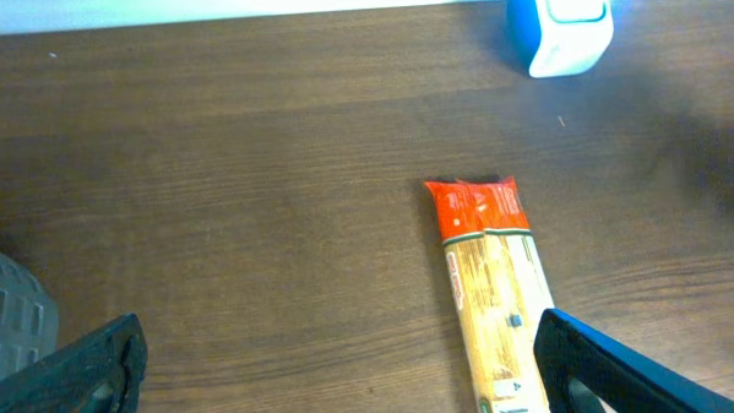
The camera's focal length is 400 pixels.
Align with the grey basket located at (3, 309): left or right?
left
How far does the hand need to go straight ahead to be even with the grey basket located at (3, 309) in centimetres?
approximately 12.7 cm
